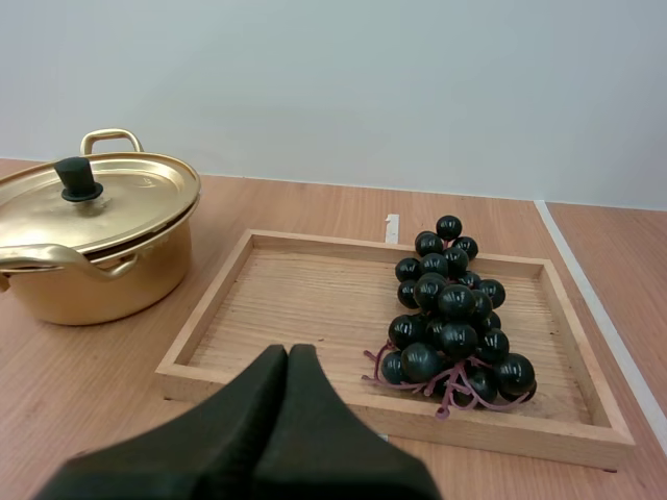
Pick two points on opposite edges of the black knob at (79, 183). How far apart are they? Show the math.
Physical size ≈ 3.2 cm
Endpoints: (73, 157), (84, 200)
Apparent size = √((84 - 73)² + (200 - 157)²) = 44 px
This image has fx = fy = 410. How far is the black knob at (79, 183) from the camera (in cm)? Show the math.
Depth = focal length · physical size / apparent size = 410 · 3.2 / 44 = 29.8 cm
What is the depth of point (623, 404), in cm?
24.9
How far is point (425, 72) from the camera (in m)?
0.40
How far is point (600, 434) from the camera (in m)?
0.21
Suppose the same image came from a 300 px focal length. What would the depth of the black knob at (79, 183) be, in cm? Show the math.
Depth = focal length · physical size / apparent size = 300 · 3.2 / 44 = 21.8 cm
